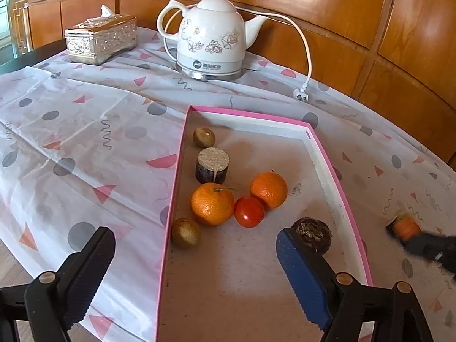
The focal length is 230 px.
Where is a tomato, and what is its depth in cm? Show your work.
Pixel: (248, 208)
Edges: (237, 222), (259, 200)
Span in the image = √((259 − 237)² + (222 − 200)²) = 31 px
Real span ≈ 2.9 cm
Depth = focal length × real span / span in the image = 230 × 2.9 / 31 = 21.5 cm
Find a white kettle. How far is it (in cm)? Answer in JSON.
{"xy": [214, 36], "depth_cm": 40.1}
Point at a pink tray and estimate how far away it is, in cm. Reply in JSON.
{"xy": [229, 305], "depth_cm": 16.5}
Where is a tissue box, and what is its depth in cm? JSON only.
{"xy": [92, 41], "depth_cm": 44.9}
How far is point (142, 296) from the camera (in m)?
0.168
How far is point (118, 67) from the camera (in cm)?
48.0
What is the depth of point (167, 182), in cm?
25.7
